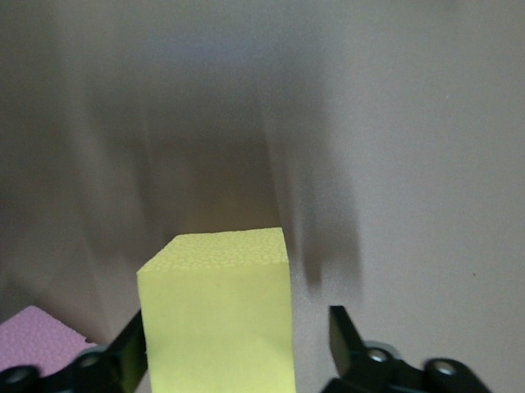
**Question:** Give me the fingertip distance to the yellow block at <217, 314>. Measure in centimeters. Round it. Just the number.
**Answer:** 5

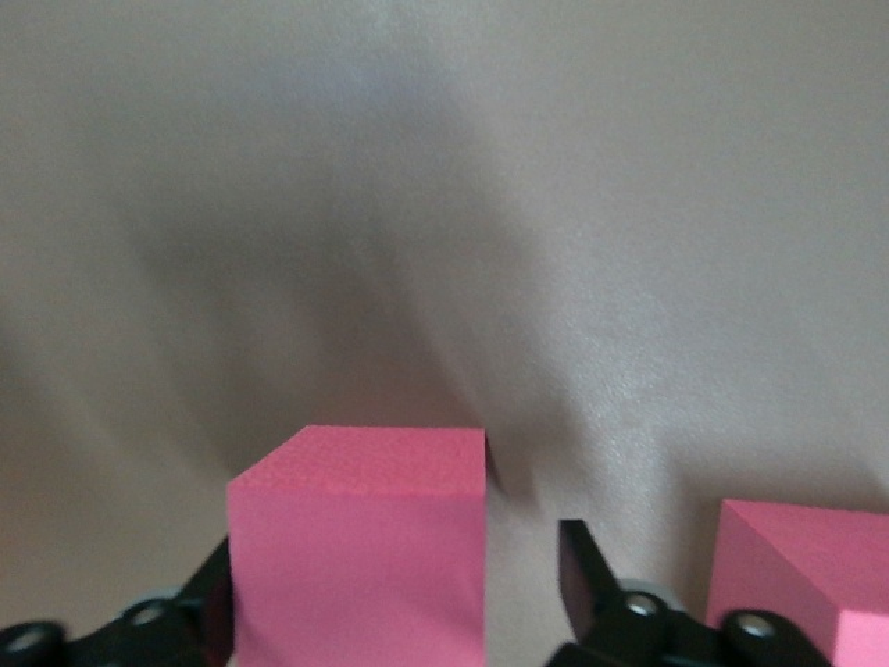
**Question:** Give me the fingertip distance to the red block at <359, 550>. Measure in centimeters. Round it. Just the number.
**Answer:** 5

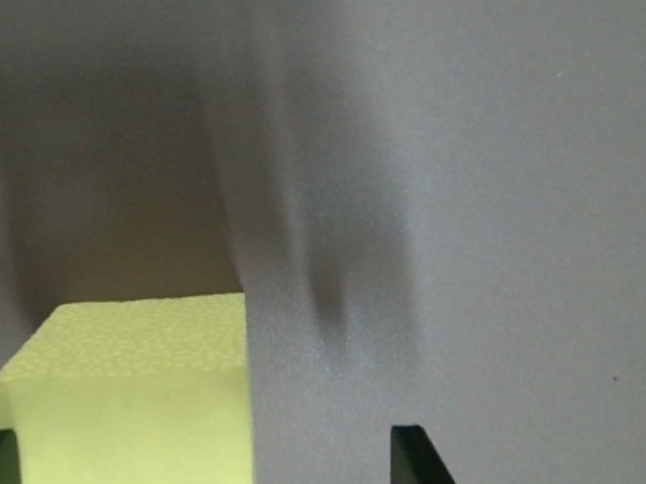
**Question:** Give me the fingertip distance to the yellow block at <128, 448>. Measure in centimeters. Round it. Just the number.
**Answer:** 3

